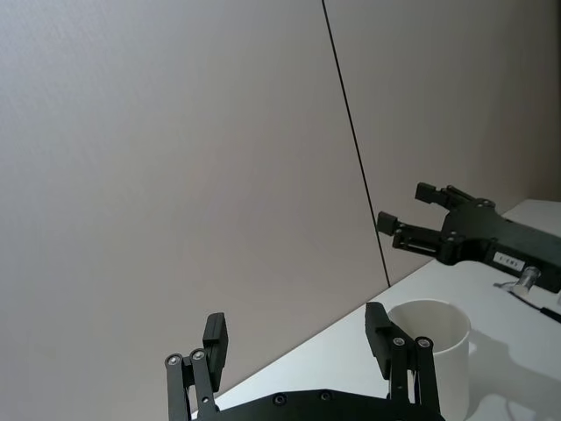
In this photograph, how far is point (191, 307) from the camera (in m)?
0.465

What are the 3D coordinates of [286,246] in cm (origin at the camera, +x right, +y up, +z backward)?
(0.6, -6.1, -52.1)

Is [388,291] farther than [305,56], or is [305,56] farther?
[388,291]

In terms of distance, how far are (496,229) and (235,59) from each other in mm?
357

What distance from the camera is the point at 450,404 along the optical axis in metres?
0.347

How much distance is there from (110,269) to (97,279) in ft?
0.056

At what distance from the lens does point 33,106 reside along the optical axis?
0.356 meters

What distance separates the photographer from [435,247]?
0.979 ft

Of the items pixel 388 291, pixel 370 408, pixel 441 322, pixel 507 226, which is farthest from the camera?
pixel 388 291

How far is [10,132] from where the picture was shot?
34.9 centimetres

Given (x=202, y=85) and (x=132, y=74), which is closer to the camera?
(x=132, y=74)

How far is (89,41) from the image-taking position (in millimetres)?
371

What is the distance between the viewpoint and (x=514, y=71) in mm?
695

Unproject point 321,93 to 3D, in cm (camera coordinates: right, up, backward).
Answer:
(5.8, 16.6, -51.2)

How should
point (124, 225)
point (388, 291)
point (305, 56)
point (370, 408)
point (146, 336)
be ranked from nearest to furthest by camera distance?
point (370, 408)
point (124, 225)
point (146, 336)
point (305, 56)
point (388, 291)

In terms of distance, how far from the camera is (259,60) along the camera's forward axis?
463 millimetres

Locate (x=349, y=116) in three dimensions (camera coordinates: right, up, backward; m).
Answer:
(0.106, 0.140, -0.542)

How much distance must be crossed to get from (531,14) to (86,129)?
84.0 cm

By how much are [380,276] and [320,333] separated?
0.151m

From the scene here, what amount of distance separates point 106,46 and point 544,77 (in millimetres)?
854

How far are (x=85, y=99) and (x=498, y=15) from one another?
727mm

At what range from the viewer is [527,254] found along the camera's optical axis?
0.262 meters

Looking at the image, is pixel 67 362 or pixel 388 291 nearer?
pixel 67 362
